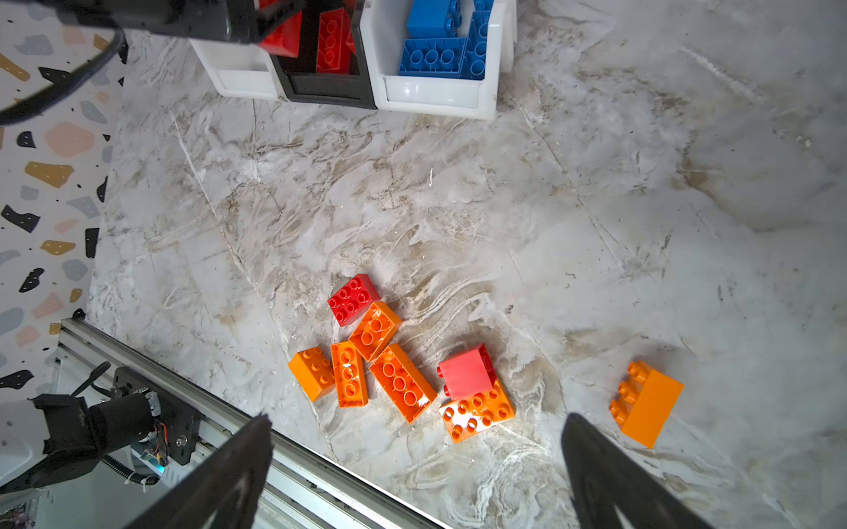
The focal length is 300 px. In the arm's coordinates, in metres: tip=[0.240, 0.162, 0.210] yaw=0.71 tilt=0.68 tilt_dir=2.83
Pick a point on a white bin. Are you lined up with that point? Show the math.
White bin: at (463, 98)
Going straight down, the gripper lands at: (497, 341)
Error right in the image ≈ -0.015 m
Error up in the image ≈ 0.199 m
Image right, in the arm's axes = (cos(yaw), sin(yaw)) = (cos(0.71), sin(0.71)) = (0.758, 0.652)
Image up, in the arm's axes = (-sin(yaw), cos(yaw)) = (-0.652, 0.758)
Move = error right · image right + error up · image up = -0.015 · (0.758, 0.652) + 0.199 · (-0.652, 0.758) = (-0.141, 0.141) m
New position = tip + move = (0.240, 0.162) + (-0.141, 0.141) = (0.099, 0.303) m
Distance to move = √((-0.141)² + 0.141²) = 0.199 m
Lined up (within 0.02 m)? 0.199 ≥ 0.02, so no
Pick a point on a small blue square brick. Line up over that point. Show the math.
Small blue square brick: at (436, 23)
Going straight down, the gripper lands at: (497, 341)
Error right in the image ≈ -0.038 m
Error up in the image ≈ 0.274 m
Image right, in the arm's axes = (cos(yaw), sin(yaw)) = (cos(0.71), sin(0.71)) = (0.758, 0.652)
Image up, in the arm's axes = (-sin(yaw), cos(yaw)) = (-0.652, 0.758)
Move = error right · image right + error up · image up = -0.038 · (0.758, 0.652) + 0.274 · (-0.652, 0.758) = (-0.207, 0.183) m
New position = tip + move = (0.240, 0.162) + (-0.207, 0.183) = (0.033, 0.345) m
Distance to move = √((-0.207)² + 0.183²) = 0.276 m
Lined up already (within 0.02 m)? 0.276 ≥ 0.02, so no
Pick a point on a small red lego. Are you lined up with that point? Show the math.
Small red lego: at (333, 54)
Going straight down, the gripper lands at: (497, 341)
Error right in the image ≈ -0.159 m
Error up in the image ≈ 0.289 m
Image right, in the arm's axes = (cos(yaw), sin(yaw)) = (cos(0.71), sin(0.71)) = (0.758, 0.652)
Image up, in the arm's axes = (-sin(yaw), cos(yaw)) = (-0.652, 0.758)
Move = error right · image right + error up · image up = -0.159 · (0.758, 0.652) + 0.289 · (-0.652, 0.758) = (-0.309, 0.115) m
New position = tip + move = (0.240, 0.162) + (-0.309, 0.115) = (-0.069, 0.277) m
Distance to move = √((-0.309)² + 0.115²) = 0.330 m
Lined up (within 0.02 m)? 0.330 ≥ 0.02, so no
